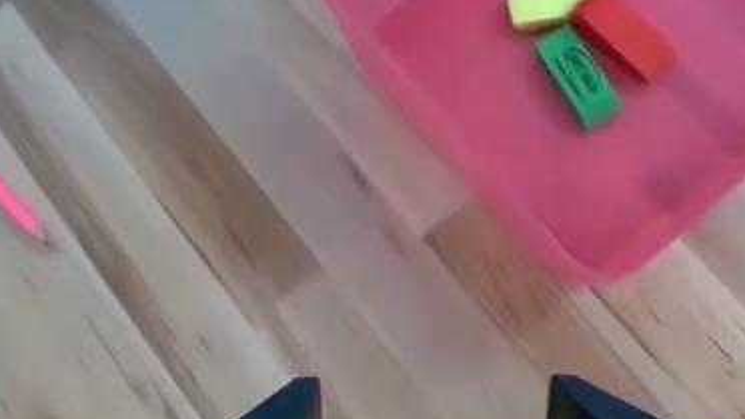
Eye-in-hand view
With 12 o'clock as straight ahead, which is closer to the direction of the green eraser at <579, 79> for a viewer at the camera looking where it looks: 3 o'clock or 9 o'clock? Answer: 3 o'clock
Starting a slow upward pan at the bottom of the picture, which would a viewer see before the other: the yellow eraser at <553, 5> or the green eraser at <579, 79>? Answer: the green eraser
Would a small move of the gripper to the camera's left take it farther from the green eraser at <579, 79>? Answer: yes
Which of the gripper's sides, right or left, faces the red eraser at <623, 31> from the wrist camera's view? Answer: right
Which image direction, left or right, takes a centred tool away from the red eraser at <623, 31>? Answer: left
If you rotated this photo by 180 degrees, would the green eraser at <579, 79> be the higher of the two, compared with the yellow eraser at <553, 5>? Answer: yes
